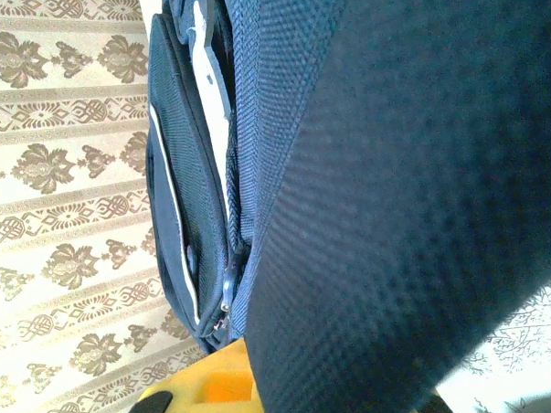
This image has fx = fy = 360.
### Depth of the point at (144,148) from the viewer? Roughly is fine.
about 56 cm

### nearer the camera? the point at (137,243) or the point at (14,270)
the point at (14,270)

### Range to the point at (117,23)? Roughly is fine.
about 53 cm

